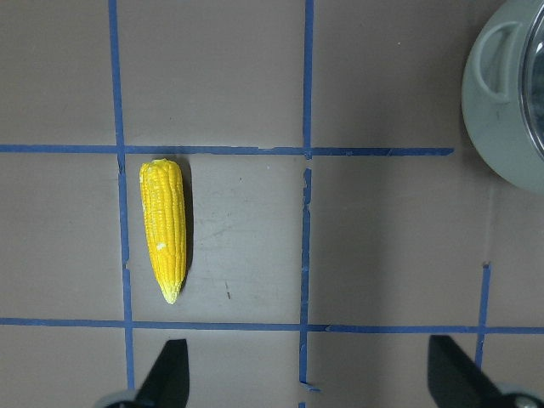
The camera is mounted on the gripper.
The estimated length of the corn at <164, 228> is eighteen centimetres.
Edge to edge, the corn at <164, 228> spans five centimetres.
